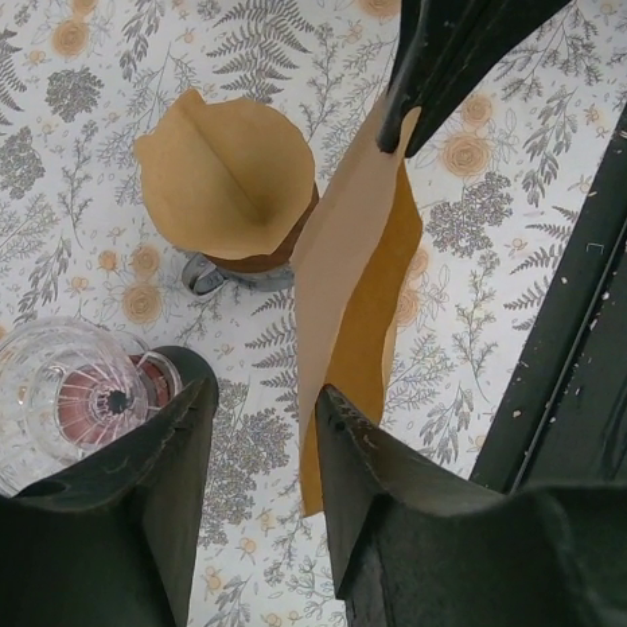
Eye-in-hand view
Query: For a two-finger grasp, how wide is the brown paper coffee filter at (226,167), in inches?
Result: 4.3 inches
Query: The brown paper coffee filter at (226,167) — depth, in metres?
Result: 0.361 metres
